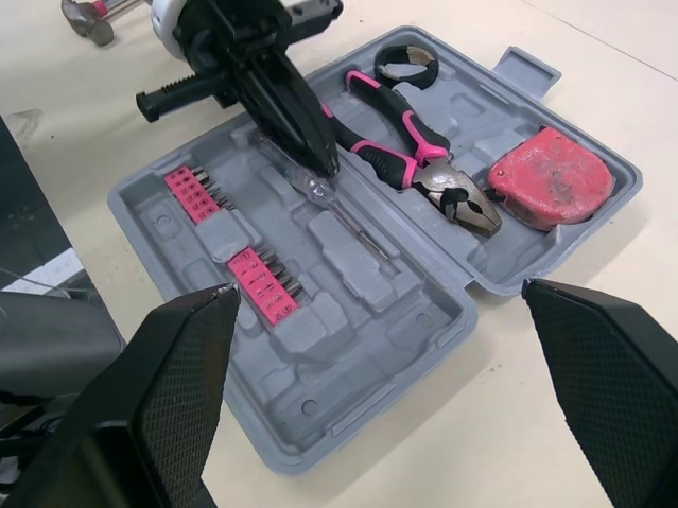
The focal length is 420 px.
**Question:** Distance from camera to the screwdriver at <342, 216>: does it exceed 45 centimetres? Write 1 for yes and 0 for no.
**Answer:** 0

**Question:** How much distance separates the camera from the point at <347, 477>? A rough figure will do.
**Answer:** roughly 18 centimetres

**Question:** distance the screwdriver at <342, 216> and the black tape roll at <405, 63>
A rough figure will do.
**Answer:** roughly 14 centimetres

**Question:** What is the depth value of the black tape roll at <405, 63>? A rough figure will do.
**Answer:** roughly 31 centimetres

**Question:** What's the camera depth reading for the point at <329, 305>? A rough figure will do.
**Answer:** roughly 21 centimetres

